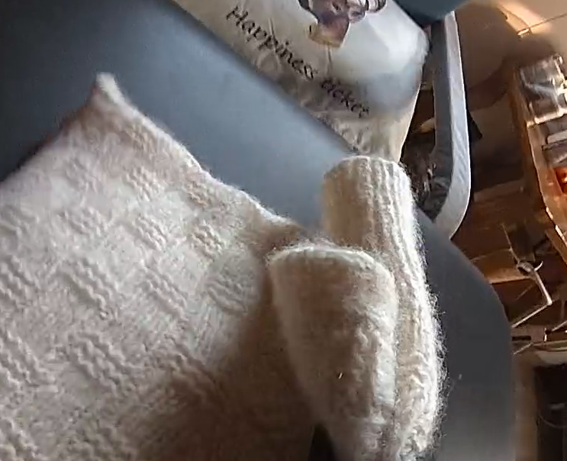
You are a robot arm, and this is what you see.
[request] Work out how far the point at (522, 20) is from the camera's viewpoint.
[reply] 109.1 centimetres
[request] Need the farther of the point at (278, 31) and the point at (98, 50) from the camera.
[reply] The point at (278, 31)
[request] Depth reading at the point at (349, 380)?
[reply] 9.9 centimetres
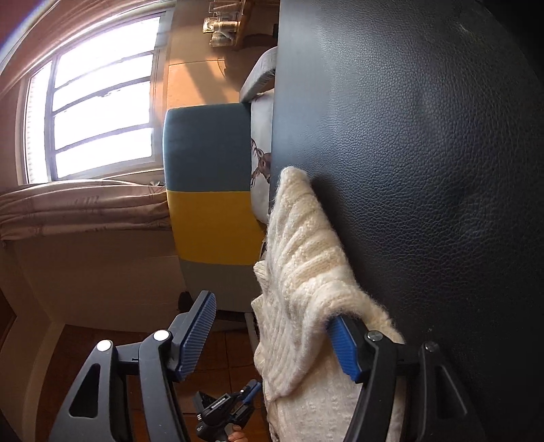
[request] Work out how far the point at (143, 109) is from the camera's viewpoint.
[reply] 89.5 centimetres
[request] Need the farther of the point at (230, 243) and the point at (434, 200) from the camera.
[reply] The point at (230, 243)
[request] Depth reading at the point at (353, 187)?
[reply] 12.6 centimetres
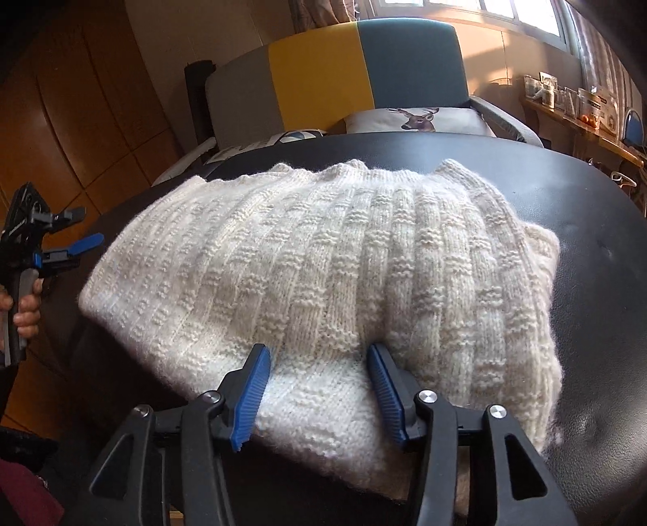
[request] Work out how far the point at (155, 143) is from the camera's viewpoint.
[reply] 112.7 centimetres
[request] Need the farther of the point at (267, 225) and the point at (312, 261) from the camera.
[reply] The point at (267, 225)
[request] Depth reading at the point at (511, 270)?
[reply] 9.2 centimetres
